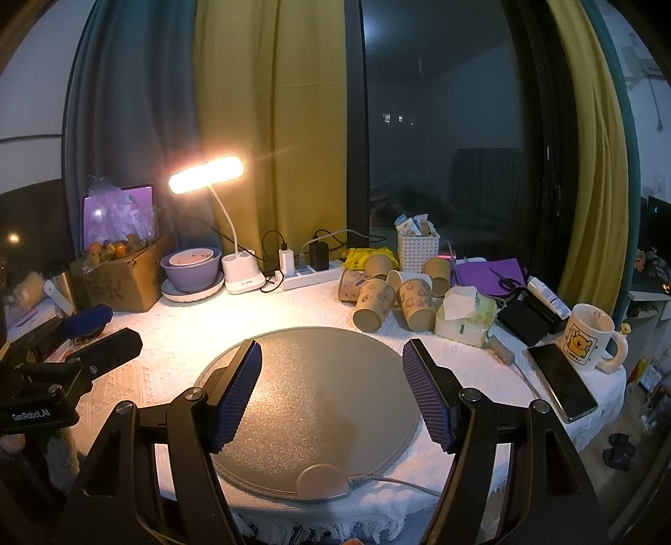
The spot at (128,376) or the spot at (388,493), which one's closer?
A: the spot at (128,376) B: the spot at (388,493)
Answer: B
Roughly how far is the spot at (128,376) from the spot at (169,338) in the actual scene?
A: 0.073 m B: 0.123 m
Answer: B
Which one is more in the foreground, the spot at (248,352) or the spot at (470,176)?
A: the spot at (248,352) B: the spot at (470,176)
Answer: A
What's the depth to the spot at (147,156)?
A: 0.254 m B: 0.536 m
Answer: B
